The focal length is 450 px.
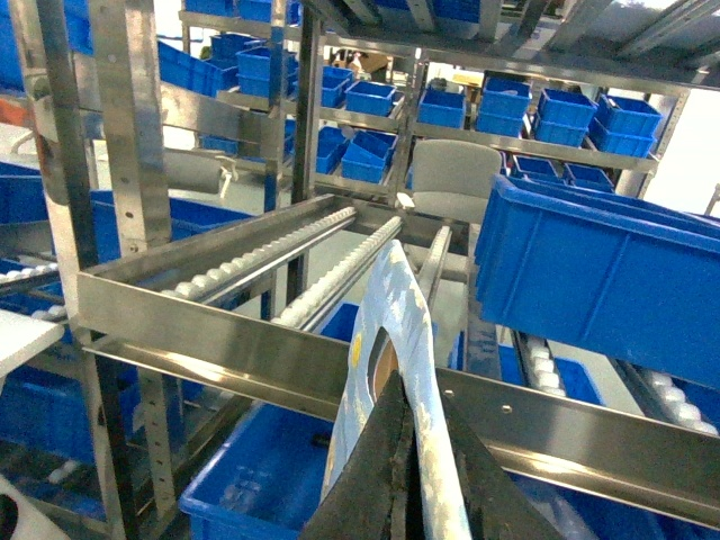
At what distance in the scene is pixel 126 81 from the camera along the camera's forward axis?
56.5 cm

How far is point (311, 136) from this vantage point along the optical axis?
119.0 centimetres

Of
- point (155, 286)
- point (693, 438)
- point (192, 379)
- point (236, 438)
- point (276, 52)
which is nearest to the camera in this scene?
point (693, 438)

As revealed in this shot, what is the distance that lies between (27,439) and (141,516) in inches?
12.72

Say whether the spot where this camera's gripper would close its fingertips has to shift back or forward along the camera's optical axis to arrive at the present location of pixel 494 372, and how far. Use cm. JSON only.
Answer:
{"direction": "forward", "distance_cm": 40.4}

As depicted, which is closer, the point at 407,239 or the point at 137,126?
the point at 137,126

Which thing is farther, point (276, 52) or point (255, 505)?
point (276, 52)

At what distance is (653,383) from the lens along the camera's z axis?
0.584 metres

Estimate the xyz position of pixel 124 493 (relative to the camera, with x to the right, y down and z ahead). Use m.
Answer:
(-0.492, 0.429, 0.903)

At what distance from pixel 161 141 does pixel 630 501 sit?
72.3cm

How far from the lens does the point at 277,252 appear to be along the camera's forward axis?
0.873 m

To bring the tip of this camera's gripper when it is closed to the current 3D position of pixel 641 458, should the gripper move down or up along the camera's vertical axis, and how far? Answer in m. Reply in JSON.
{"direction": "down", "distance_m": 0.155}

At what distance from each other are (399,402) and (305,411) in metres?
0.471

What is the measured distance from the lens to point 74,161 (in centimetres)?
62.6

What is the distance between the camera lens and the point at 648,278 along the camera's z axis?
53.2 centimetres

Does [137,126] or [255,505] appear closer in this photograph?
[137,126]

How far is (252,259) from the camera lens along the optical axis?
80.1cm

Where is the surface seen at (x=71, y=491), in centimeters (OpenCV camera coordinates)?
(-67.9, 48.2, 102.6)

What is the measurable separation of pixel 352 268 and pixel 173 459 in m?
0.521

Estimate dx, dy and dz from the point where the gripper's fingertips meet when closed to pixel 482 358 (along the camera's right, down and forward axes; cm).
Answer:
(12.3, 6.8, 42.4)

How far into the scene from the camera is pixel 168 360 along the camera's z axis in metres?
0.553

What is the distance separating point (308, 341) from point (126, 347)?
254mm

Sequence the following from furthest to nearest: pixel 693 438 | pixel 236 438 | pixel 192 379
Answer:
pixel 236 438, pixel 192 379, pixel 693 438

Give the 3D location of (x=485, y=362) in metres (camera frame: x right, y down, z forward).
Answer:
(0.134, 0.095, 0.520)

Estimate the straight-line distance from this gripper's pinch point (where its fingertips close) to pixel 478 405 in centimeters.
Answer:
39.9

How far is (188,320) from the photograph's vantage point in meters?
0.519

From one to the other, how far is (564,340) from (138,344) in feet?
1.777
